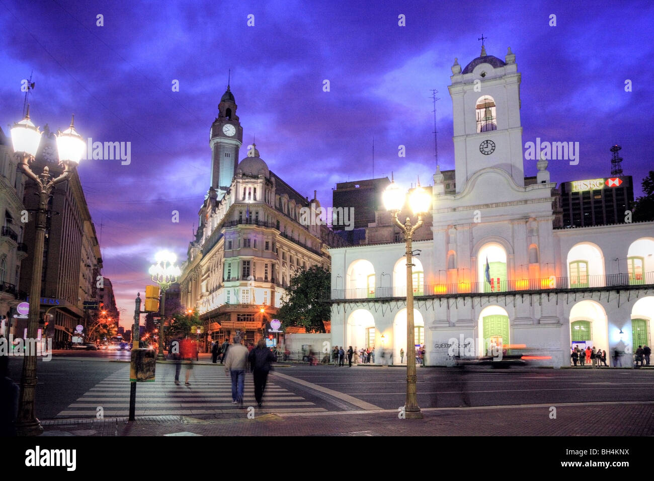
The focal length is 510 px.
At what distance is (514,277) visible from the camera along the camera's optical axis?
130 ft

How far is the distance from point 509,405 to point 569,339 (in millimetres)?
27011

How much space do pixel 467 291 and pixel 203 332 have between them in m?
46.1

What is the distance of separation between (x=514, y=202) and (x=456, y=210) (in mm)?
4552

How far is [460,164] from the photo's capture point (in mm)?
43688

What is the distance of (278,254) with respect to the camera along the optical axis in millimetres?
69562

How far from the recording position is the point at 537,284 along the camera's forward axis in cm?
3859

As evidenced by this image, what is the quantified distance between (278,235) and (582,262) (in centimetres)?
3933

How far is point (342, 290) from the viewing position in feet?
150

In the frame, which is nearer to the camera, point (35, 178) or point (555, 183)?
point (35, 178)

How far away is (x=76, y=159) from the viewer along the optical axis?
1022 cm

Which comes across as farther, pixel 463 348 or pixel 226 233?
pixel 226 233

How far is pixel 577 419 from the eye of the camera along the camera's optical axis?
11.2 metres

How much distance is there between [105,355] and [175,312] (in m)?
29.6

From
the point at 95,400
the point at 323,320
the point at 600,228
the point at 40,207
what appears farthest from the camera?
the point at 323,320

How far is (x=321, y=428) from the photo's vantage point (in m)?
9.93

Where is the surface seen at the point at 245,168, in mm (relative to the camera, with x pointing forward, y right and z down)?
(68250, -10840, -9573)

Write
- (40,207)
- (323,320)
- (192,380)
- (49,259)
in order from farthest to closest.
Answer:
(49,259) → (323,320) → (192,380) → (40,207)

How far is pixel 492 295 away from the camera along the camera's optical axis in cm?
3969

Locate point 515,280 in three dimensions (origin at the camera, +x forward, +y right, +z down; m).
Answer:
(39.31, 14.43, 3.05)

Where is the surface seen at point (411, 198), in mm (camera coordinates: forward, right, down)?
(13008, 2142, -1062)

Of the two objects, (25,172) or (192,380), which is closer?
(25,172)

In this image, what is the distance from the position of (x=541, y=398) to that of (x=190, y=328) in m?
54.2
